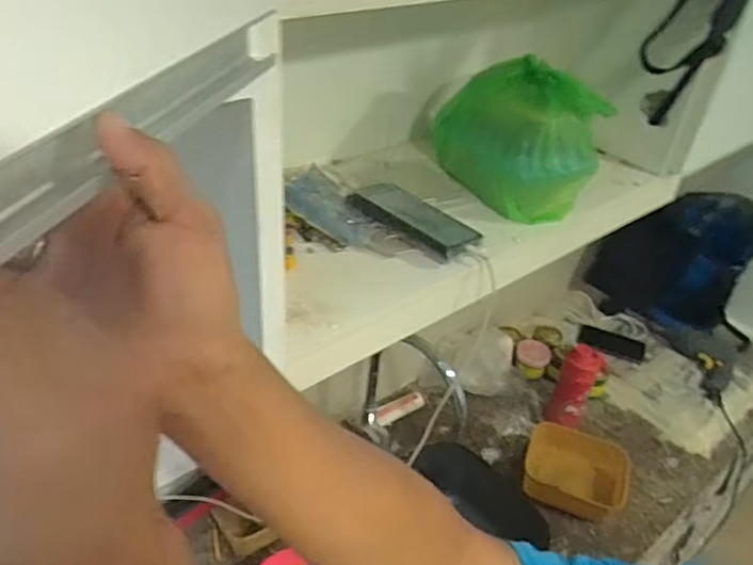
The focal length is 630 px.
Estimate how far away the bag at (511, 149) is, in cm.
87.8
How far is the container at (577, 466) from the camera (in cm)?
130.8
